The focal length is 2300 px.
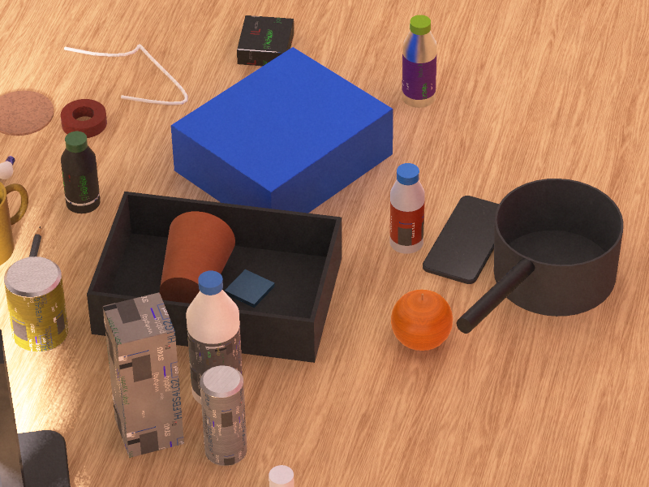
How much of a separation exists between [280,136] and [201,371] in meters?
0.433

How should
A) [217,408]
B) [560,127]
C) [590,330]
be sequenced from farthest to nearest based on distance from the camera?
[560,127], [590,330], [217,408]

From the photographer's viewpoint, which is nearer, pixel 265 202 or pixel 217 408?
pixel 217 408

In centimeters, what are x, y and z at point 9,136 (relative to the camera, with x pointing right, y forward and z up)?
(-45.5, 331.8, 15.4)

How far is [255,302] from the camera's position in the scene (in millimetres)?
3055

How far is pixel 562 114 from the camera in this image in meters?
3.341

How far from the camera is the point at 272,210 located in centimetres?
308.9

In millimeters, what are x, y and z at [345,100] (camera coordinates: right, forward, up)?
(29, 3234, 202)

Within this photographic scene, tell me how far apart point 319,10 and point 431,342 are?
0.753 meters

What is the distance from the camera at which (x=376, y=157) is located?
3251 millimetres

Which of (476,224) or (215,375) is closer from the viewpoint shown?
(215,375)

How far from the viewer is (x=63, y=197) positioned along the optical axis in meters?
3.223

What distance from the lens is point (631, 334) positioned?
3.018m

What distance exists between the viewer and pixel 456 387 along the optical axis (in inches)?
116.28

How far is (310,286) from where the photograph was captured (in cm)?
308.6

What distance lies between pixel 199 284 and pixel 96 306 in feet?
0.761

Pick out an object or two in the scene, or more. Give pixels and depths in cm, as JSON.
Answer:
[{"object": "phone", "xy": [464, 241], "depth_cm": 313.8}]

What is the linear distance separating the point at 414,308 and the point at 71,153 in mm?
537
